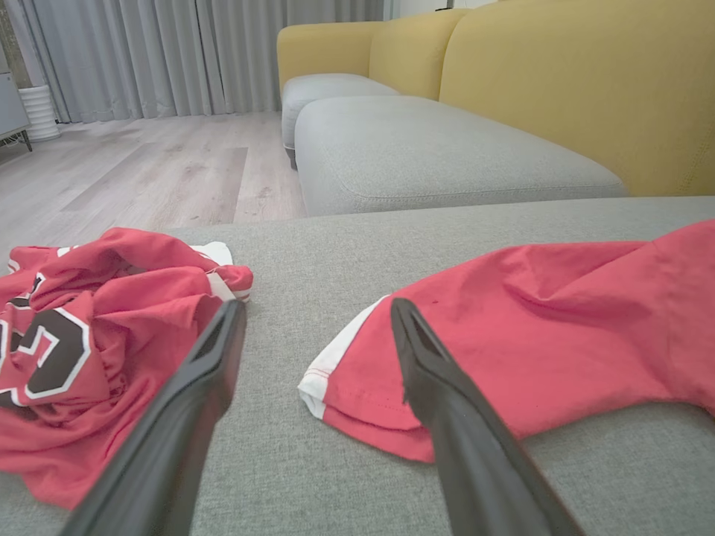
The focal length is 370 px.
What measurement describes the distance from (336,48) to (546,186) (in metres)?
2.454

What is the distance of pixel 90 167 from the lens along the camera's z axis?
1890 millimetres

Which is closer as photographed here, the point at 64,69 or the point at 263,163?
the point at 263,163

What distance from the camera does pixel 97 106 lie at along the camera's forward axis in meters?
3.073

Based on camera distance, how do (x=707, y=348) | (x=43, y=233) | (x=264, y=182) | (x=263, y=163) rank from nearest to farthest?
(x=707, y=348) → (x=43, y=233) → (x=264, y=182) → (x=263, y=163)

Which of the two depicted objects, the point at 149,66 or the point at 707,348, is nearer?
the point at 707,348

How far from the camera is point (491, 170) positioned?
68.5 cm

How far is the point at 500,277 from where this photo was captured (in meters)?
0.275

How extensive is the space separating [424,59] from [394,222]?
5.101ft

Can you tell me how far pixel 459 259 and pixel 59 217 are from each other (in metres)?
1.622

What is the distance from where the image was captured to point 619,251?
27.6 centimetres

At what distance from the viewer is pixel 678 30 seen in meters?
0.670

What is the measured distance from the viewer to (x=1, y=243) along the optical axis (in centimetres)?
113.7

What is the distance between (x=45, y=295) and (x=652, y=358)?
36.5 centimetres

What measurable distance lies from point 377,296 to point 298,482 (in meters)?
0.153

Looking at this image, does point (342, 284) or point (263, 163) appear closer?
point (342, 284)

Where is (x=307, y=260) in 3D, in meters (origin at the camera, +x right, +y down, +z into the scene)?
(-0.048, -0.007, 0.342)

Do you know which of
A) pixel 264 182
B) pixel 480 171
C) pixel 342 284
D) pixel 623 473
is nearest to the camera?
pixel 623 473

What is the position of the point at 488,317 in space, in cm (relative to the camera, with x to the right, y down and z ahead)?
(8.7, 3.3, 25.2)

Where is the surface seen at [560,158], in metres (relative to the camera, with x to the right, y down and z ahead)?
(0.397, -0.216, 0.760)

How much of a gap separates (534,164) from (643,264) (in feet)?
1.756

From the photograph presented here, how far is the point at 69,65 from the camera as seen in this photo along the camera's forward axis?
2874 millimetres

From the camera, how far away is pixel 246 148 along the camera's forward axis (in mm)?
2214
